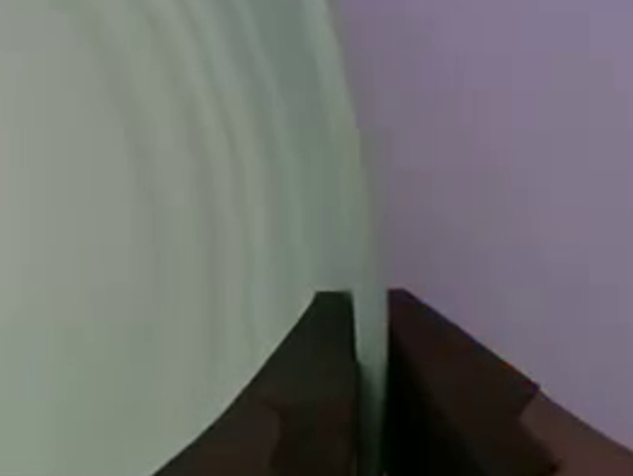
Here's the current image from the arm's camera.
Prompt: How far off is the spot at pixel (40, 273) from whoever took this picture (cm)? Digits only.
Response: 14.2

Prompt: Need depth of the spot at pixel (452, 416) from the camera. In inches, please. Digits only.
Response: 2.8

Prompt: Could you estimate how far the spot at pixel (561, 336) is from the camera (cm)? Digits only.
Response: 18.7

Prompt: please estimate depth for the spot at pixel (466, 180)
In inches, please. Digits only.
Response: 7.9

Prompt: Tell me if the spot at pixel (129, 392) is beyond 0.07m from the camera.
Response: yep

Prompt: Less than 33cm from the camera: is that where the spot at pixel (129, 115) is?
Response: yep

